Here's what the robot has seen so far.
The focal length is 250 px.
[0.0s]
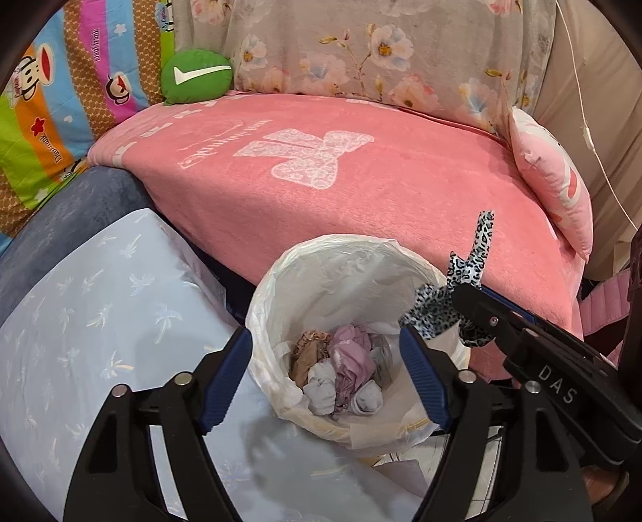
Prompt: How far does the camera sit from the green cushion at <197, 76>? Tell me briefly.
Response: Roughly 73.4 cm.

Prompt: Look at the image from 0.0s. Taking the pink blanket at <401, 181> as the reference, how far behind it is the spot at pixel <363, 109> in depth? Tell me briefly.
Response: The spot at pixel <363, 109> sits 26.5 cm further back.

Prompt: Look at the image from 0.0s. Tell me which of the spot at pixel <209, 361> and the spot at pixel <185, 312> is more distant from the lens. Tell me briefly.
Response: The spot at pixel <185, 312> is further away.

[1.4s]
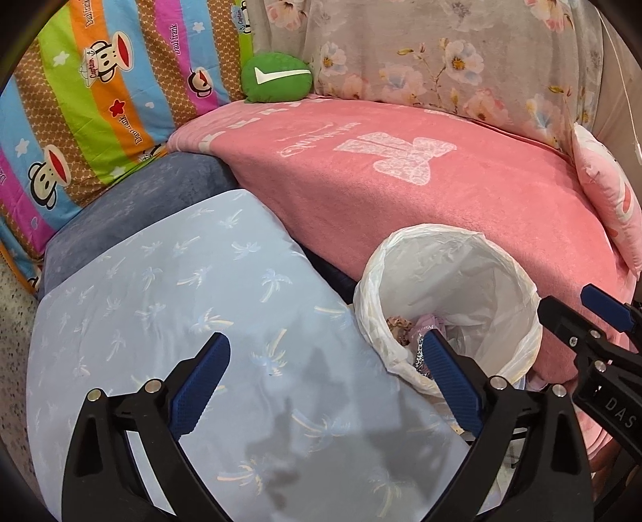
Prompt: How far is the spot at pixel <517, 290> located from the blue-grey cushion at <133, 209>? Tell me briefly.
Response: 85.7 cm or so.

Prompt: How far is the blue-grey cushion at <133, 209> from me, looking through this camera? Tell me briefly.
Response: It's roughly 51.4 cm from the lens.

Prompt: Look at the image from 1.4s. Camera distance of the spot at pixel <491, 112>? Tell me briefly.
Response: Maybe 61.4 cm.

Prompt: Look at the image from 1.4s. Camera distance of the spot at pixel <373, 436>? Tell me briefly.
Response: Estimated at 17.4 cm.

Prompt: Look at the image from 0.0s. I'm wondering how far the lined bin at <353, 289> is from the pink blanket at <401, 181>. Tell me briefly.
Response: approx 20.0 cm

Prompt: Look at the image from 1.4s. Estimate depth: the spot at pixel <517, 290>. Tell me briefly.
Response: 26.9 cm or so.

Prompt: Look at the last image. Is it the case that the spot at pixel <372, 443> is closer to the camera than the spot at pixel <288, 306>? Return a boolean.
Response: true

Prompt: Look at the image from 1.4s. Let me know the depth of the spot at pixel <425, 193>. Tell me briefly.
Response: Maybe 35.5 cm.

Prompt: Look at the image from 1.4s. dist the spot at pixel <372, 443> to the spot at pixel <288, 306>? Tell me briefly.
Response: Somewhere around 17.2 cm.

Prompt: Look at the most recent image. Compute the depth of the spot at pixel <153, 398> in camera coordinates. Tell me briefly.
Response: It's about 5.7 cm away.

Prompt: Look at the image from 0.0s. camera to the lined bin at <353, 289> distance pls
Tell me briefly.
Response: About 38.2 cm from the camera.

